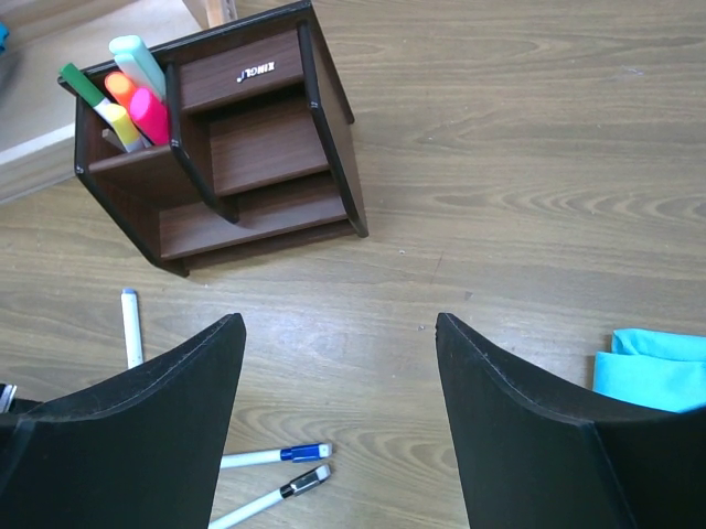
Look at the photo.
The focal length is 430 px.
Operator: How far off is the pink highlighter from the hand's fingertips (cm)? Reply in plain English.
Robot: Around 22.5cm, I'd say.
Operator: How far would my fingertips travel in a straight line to get to the organiser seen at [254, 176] (cm)? Reply in plain English.
Robot: Estimated at 21.2cm.
Operator: find the forward offset of the marker seen at [307, 452] from the fingertips along the gripper's axis
[cm] Reply in plain English.
Robot: 2.4cm forward.
Operator: What left-right shift would put the TCP in line with the marker seen at [307, 452] (cm)? Reply in plain English.
Robot: About 3.1cm to the left, I think.
